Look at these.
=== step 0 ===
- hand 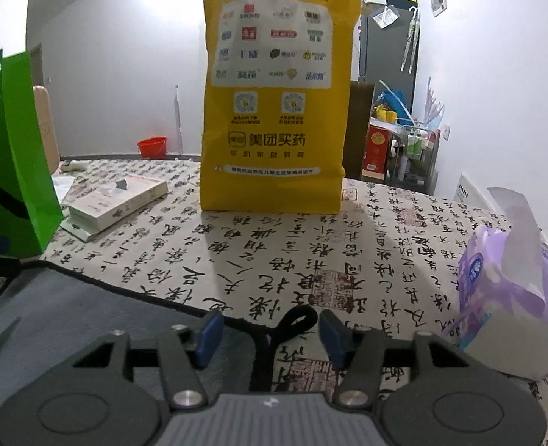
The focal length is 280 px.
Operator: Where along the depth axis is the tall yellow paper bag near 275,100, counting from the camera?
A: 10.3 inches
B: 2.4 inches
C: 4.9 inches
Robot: A
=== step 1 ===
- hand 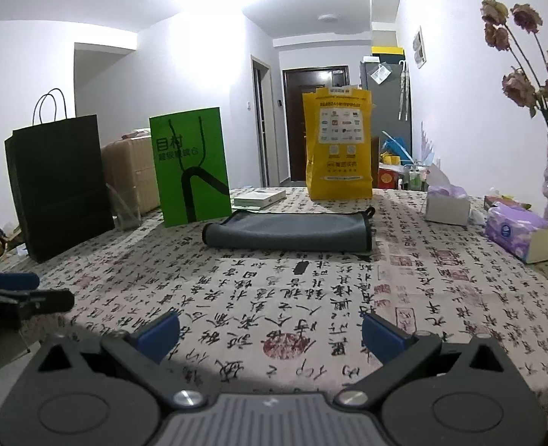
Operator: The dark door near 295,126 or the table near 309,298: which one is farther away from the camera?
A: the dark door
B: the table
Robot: A
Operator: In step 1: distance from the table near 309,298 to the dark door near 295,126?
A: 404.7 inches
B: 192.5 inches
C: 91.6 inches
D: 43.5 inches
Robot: B
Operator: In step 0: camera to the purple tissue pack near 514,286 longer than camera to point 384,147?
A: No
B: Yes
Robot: A
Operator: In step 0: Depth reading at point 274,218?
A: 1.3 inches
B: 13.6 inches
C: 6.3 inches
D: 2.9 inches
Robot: B
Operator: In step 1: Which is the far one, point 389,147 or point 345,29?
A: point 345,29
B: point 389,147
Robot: A
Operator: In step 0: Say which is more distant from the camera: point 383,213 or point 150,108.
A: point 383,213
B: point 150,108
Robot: B
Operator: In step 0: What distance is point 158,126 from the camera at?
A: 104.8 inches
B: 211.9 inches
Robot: A
